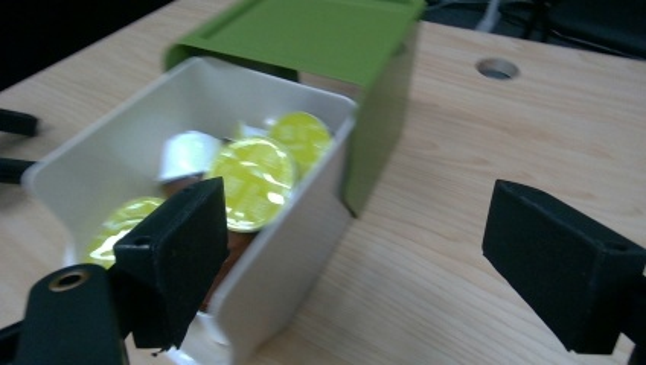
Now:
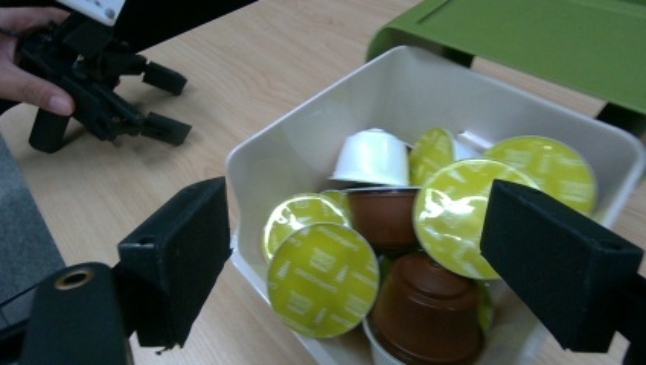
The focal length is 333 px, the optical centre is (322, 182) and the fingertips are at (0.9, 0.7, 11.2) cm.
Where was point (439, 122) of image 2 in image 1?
[251, 116]
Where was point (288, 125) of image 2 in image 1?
[111, 138]
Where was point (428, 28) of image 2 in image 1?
[214, 41]
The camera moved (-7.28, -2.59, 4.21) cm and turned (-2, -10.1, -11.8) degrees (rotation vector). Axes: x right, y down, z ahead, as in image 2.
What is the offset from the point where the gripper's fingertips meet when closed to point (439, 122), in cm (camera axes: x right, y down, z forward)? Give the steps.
Same point in image 1: (251, 116)
Lens distortion: small
Corrected for the turn = (251, 116) rotated by (2, 10.1, 11.8) degrees = (326, 98)
Parallax in x = 326 - 439 = -113 px
Pixels from centre = 326 - 322 = 4 px
Depth = (focal length * move right - pixels from centre * move ahead) / parallax = (333 * (-7.28) - 4 * 4.21) / (-113) = (-2424.24 - 16.84) / (-113) = -2441.08 / (-113) = 21.6 cm
Right of the camera = (x - centre x) * depth / focal length = (439 - 322) * 21.6 / 333 = 7.6 cm
Down from the camera = (y - centre y) * depth / focal length = (122 - 182) * 21.6 / 333 = -3.9 cm
Offset = (right, down, depth) - fingertips = (7.6, -3.9, 21.6) - (0.9, 0.7, 11.2) = (6.7, -4.6, 10.4) cm
Would closing now pinch that exact spot? no
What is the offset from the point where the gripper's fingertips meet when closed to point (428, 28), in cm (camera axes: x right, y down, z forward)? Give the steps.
Same point in image 1: (214, 41)
Lens distortion: small
Corrected for the turn = (214, 41) rotated by (2, 10.1, 11.8) degrees = (306, 19)
Parallax in x = 306 - 428 = -122 px
Pixels from centre = 306 - 322 = -16 px
Depth = (focal length * move right - pixels from centre * move ahead) / parallax = (333 * (-7.28) - (-16) * 4.21) / (-122) = (-2424.24 - (-67.36)) / (-122) = -2356.88 / (-122) = 19.3 cm
Right of the camera = (x - centre x) * depth / focal length = (428 - 322) * 19.3 / 333 = 6.1 cm
Down from the camera = (y - centre y) * depth / focal length = (28 - 182) * 19.3 / 333 = -8.9 cm
Offset = (right, down, depth) - fingertips = (6.1, -8.9, 19.3) - (0.9, 0.7, 11.2) = (5.2, -9.6, 8.1) cm
Would closing now pinch that exact spot? no
